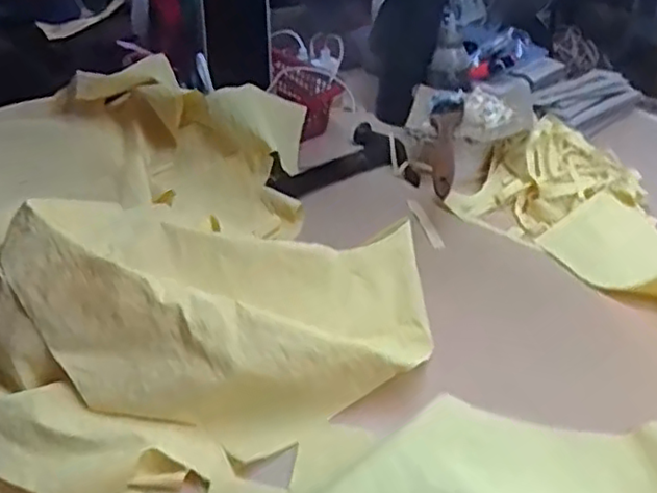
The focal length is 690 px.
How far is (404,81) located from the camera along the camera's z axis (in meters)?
0.900

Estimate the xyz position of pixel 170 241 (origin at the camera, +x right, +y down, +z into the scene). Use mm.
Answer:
(-131, -4, 563)

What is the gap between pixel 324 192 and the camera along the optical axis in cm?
76.7

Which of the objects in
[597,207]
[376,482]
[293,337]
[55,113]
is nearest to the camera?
[376,482]

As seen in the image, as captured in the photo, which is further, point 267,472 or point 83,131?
point 83,131

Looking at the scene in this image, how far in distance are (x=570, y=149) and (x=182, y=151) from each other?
43.8 centimetres

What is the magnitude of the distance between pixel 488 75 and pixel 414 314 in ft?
1.382

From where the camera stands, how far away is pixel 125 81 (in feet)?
2.525

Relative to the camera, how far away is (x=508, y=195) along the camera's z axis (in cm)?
74.8

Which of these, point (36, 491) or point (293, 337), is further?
point (293, 337)

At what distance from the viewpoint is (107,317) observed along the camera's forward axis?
48.0cm

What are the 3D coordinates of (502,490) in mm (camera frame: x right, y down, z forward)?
(114, 160, 461)

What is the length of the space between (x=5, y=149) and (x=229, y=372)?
435mm

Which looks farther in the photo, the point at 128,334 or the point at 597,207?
the point at 597,207

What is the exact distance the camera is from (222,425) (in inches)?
19.93

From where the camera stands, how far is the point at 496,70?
0.866 m

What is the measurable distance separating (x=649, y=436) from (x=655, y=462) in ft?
0.070

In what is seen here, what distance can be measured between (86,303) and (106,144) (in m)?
0.302

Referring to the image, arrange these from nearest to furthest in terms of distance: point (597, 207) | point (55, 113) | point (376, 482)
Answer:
point (376, 482)
point (597, 207)
point (55, 113)

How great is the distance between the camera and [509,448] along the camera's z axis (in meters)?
0.490

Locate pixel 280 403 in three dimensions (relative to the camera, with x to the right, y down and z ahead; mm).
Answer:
(-36, 116, 510)

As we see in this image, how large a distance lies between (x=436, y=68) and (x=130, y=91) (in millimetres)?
365

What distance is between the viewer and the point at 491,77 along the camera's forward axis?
0.870m
